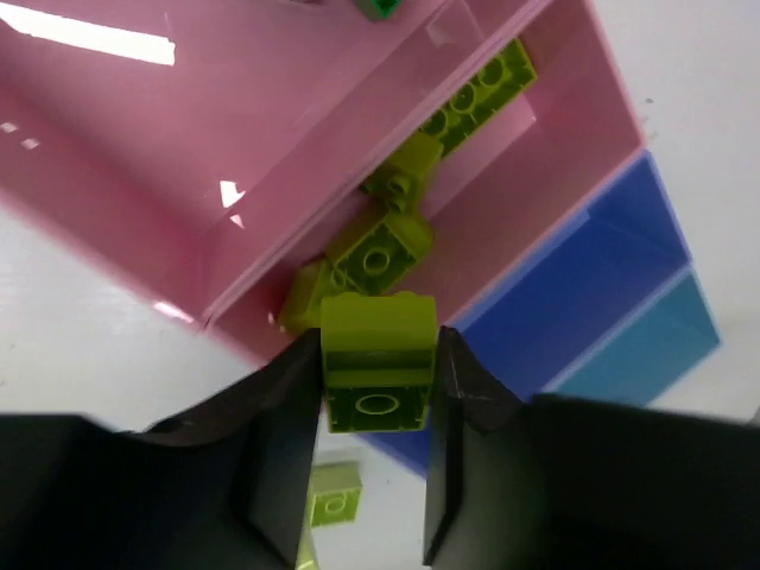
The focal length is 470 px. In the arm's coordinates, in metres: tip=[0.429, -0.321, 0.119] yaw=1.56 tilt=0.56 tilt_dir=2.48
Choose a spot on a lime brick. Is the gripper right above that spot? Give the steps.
Lime brick: pixel (378, 385)
Going straight down, the gripper lands at: (361, 341)
Gap right in the image ≈ -0.003 m
Gap up in the image ≈ -0.001 m
Image right, in the arm's axes = (cos(yaw), sin(yaw)) = (cos(1.56), sin(1.56)) = (0.011, 1.000)
Image up, in the arm's axes = (-sin(yaw), cos(yaw)) = (-1.000, 0.011)
Move = gap right * image right + gap up * image up = -0.003 * (0.011, 1.000) + (-0.001) * (-1.000, 0.011) = (0.001, -0.003) m
New position = tip + move = (0.429, -0.321) + (0.001, -0.003) = (0.430, -0.324) m
Distance to move = sqrt(0.001^2 + (-0.003)^2) = 0.003 m
Lined up (within 0.02 m)? 0.003 < 0.02, so yes
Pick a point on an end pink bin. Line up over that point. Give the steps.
End pink bin: pixel (179, 143)
Going straight down, the gripper lands at: (361, 341)
Gap right in the image ≈ -0.048 m
Gap up in the image ≈ 0.051 m
Image right, in the arm's axes = (cos(yaw), sin(yaw)) = (cos(1.56), sin(1.56)) = (0.011, 1.000)
Image up, in the arm's axes = (-sin(yaw), cos(yaw)) = (-1.000, 0.011)
Move = gap right * image right + gap up * image up = -0.048 * (0.011, 1.000) + 0.051 * (-1.000, 0.011) = (-0.052, -0.047) m
New position = tip + move = (0.429, -0.321) + (-0.052, -0.047) = (0.377, -0.368) m
Distance to move = sqrt((-0.052)^2 + (-0.047)^2) = 0.070 m
Lined up to begin with (within 0.02 m)? 0.070 >= 0.02, so no
